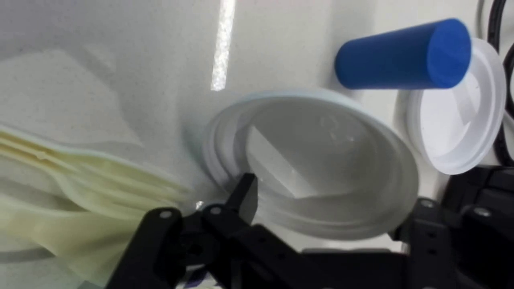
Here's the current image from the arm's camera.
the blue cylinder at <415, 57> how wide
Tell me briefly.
Around 1 inch, I'd say.

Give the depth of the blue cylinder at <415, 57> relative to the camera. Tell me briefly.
I'd say 5 inches.

